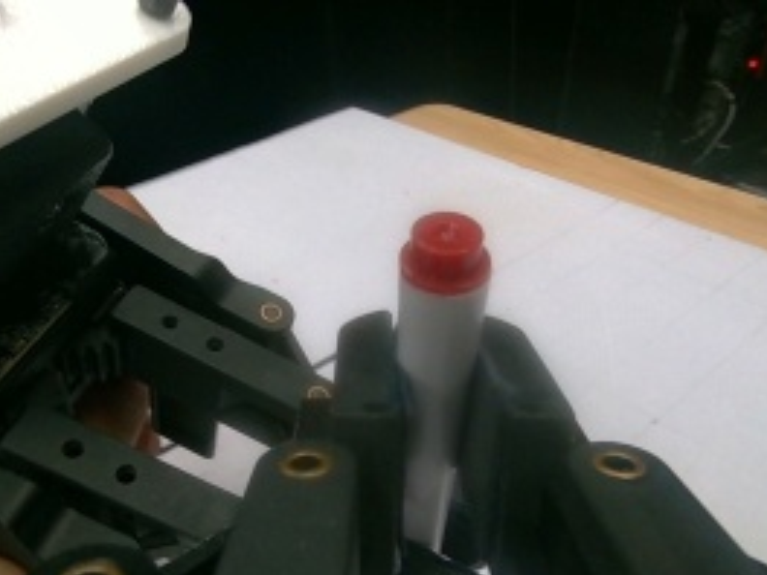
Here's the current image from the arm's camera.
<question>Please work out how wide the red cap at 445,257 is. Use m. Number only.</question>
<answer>0.013</answer>
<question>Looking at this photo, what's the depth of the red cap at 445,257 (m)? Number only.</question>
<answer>0.092</answer>
